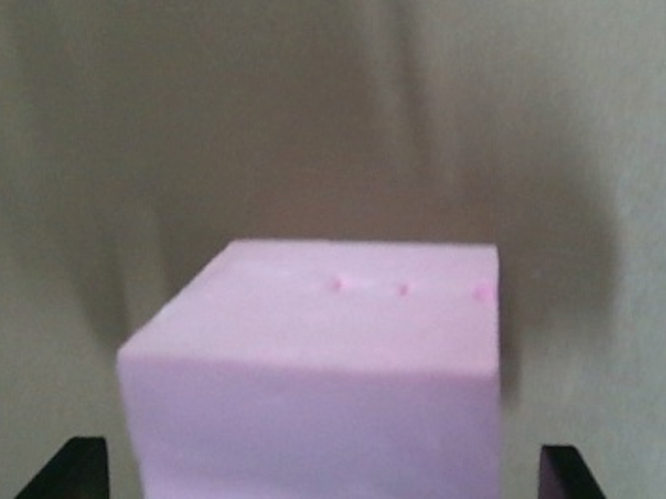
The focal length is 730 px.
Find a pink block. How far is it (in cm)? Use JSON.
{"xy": [313, 390], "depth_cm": 11.0}
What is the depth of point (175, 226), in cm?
17.3
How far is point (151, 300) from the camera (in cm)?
17.9
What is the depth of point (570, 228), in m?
0.157
